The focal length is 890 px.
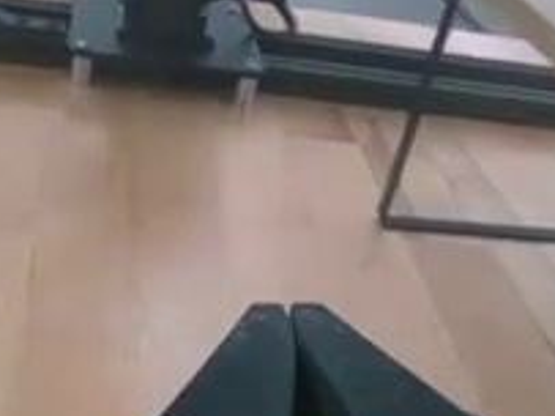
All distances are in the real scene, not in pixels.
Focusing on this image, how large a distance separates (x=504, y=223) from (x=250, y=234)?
0.15 m

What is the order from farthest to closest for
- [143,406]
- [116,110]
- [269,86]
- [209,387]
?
[269,86]
[116,110]
[143,406]
[209,387]

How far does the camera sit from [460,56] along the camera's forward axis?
683 millimetres

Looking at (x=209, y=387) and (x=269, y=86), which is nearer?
(x=209, y=387)

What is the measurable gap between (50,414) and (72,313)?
59 mm

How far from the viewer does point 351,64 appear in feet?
2.06

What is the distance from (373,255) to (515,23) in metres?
0.14

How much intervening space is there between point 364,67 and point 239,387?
1.851 feet

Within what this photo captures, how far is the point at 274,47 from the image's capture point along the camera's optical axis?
62.1 cm

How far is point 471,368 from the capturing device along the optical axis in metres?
0.39

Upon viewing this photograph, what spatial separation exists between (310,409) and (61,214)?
1.154ft

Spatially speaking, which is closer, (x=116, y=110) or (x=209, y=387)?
(x=209, y=387)

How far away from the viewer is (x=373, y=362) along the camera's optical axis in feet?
0.28

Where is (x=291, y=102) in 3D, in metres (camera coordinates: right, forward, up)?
(0.008, 0.594, 0.070)

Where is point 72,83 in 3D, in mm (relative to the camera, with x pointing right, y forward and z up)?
(-129, 550, 78)

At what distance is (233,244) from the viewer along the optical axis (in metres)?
0.43

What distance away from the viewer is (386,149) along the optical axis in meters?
0.56

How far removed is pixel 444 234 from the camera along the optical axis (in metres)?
0.49

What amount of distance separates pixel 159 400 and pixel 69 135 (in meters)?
0.21

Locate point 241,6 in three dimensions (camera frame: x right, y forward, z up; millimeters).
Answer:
(-25, 597, 135)

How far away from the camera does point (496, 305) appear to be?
0.44m

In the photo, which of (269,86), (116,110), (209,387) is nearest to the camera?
(209,387)

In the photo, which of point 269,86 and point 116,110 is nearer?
point 116,110
